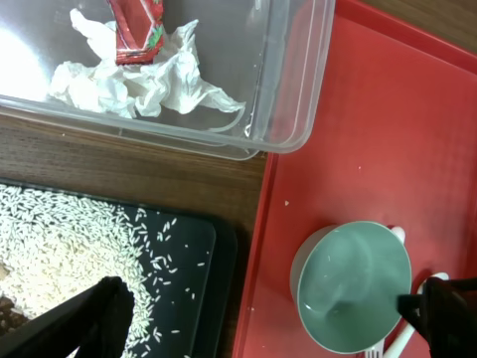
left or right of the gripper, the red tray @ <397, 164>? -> Right
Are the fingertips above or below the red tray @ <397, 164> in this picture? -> Below
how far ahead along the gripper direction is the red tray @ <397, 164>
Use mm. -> Approx. 254 millimetres
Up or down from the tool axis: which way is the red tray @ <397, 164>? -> Down
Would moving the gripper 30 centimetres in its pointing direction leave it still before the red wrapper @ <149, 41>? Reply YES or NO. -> NO
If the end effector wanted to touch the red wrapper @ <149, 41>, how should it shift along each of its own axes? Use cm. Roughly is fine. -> Left by 8 centimetres, then up by 6 centimetres, then forward by 16 centimetres
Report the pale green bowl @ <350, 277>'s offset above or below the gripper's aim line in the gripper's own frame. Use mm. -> Down by 164 millimetres
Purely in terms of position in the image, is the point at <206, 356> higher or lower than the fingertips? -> Lower
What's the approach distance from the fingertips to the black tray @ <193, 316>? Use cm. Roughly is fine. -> Approx. 13 centimetres
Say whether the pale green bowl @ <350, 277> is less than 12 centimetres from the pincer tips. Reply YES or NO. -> NO
